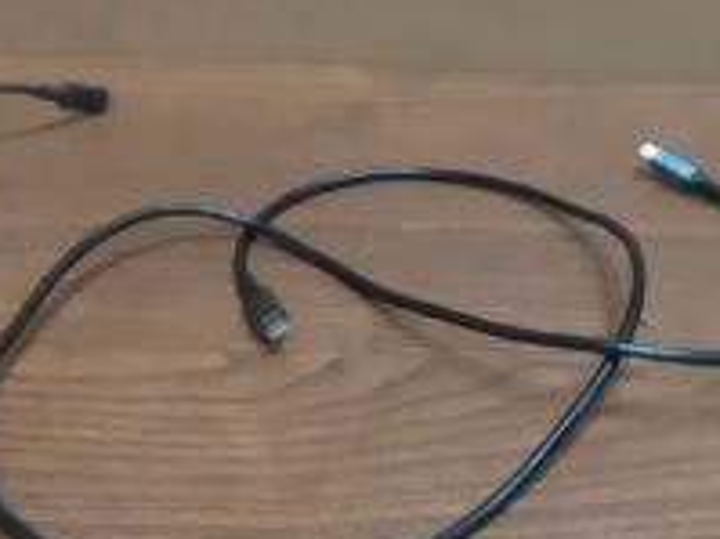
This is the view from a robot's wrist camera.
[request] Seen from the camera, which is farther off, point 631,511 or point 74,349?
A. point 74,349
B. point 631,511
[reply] A
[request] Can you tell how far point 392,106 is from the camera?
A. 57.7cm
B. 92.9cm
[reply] A
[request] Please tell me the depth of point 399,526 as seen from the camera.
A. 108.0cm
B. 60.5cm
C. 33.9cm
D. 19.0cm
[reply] C
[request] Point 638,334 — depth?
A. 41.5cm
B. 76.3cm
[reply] A
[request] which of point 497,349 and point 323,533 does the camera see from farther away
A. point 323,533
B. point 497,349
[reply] B
